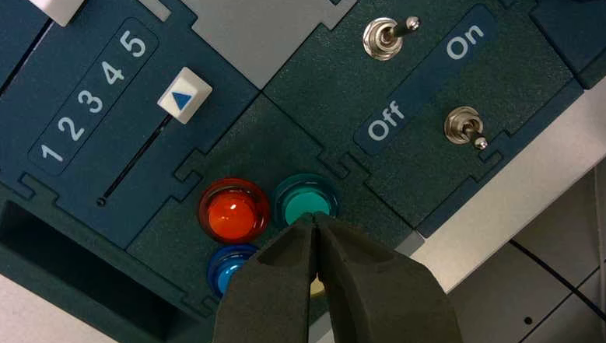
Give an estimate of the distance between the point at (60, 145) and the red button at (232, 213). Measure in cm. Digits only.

7.8

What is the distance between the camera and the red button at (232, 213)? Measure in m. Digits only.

0.146

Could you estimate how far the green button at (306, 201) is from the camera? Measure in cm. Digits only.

14.9

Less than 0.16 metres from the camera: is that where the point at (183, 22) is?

yes

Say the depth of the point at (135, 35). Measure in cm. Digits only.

12.9

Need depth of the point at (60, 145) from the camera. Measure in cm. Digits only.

13.8

